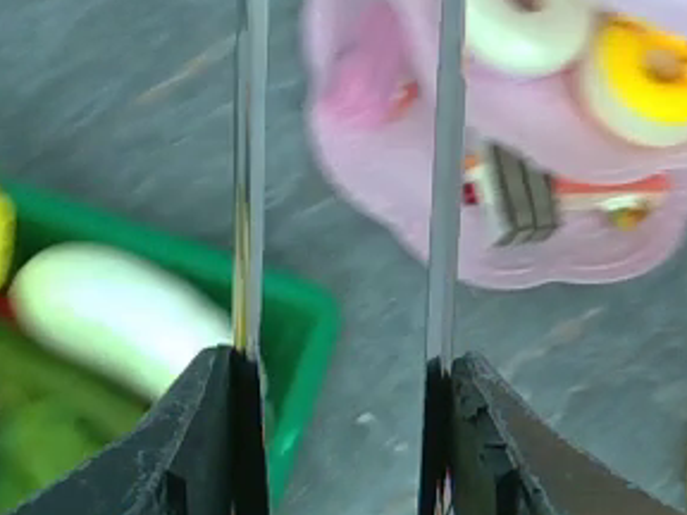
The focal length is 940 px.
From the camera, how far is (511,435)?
106 mm

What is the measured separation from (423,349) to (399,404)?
33 mm

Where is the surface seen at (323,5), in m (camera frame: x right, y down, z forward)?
(-0.012, -0.145, 0.541)

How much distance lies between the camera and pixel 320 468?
19.49 inches

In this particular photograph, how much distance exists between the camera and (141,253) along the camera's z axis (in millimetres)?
453

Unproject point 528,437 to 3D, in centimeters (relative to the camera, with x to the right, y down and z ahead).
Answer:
(2.1, 2.1, 10.6)

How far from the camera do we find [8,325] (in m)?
0.456

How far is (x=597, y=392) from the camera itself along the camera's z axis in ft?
1.711

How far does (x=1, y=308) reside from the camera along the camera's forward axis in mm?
463

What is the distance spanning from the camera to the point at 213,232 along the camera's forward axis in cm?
52.1

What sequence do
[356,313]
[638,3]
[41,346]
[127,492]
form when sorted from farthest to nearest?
[356,313], [41,346], [638,3], [127,492]

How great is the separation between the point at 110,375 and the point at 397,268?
6.70 inches

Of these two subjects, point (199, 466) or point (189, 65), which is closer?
point (199, 466)

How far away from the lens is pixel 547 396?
518 mm

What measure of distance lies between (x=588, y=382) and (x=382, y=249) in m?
0.137

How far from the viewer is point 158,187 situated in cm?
52.4

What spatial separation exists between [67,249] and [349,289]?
154 millimetres

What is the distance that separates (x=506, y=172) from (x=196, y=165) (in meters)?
0.174

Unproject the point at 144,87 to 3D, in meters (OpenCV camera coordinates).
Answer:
(-0.114, -0.098, 0.537)

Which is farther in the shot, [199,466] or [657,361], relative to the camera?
[657,361]

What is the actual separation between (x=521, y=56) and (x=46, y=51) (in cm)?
27.7

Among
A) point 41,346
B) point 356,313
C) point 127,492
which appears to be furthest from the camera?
point 356,313

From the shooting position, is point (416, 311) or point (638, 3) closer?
point (638, 3)
